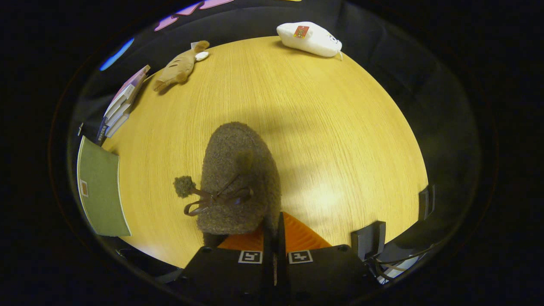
the bench at (332, 127) observed depth	196 mm.
proximity winner the surface at (360, 208) vs the surface at (179, 75)	The surface at (360, 208).
farther from camera (the surface at (159, 120) vs the surface at (328, 138))	The surface at (159, 120).
camera range to the surface at (240, 251)	64 mm.
point-to-point distance the surface at (360, 208)–the bench at (332, 127)	143 mm.
estimated depth of the surface at (340, 206)	158 mm.
